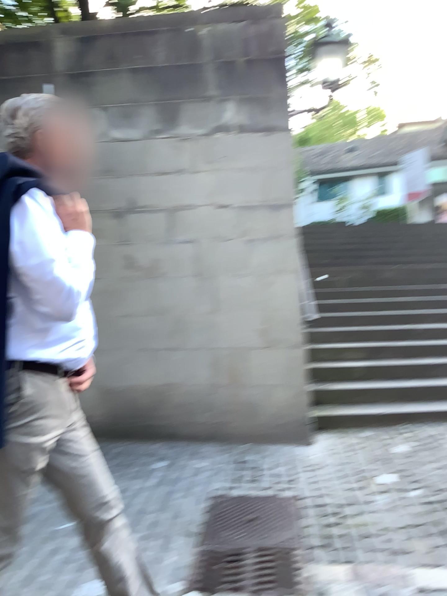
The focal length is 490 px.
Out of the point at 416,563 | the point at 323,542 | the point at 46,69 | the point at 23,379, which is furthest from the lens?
the point at 46,69

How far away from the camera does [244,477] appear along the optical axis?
322 centimetres

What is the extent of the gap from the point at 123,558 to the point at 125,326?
2554mm

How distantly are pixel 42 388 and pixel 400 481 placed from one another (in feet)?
8.29

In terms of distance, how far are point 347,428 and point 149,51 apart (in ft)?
11.6

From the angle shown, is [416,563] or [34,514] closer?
[416,563]

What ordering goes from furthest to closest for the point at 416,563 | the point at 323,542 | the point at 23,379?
the point at 323,542 → the point at 416,563 → the point at 23,379

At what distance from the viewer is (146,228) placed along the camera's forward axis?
405 cm

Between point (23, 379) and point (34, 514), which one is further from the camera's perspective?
point (34, 514)

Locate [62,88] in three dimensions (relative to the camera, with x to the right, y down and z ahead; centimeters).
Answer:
(-134, -171, 416)

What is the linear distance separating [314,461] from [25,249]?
111 inches

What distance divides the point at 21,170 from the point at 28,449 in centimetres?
77

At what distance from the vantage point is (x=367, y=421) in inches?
167

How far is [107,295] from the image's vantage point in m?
4.09

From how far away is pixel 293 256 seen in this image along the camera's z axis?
153 inches

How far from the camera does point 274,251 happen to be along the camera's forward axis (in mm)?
3924

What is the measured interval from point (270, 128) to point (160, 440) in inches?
104

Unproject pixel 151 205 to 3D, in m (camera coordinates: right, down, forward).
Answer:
(-0.58, -0.71, 4.05)

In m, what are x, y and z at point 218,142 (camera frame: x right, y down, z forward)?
(-0.03, -1.21, 4.00)

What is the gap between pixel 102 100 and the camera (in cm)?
411

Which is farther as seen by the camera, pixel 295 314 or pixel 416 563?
pixel 295 314

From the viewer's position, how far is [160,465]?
340 centimetres

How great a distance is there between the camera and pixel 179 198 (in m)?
4.02
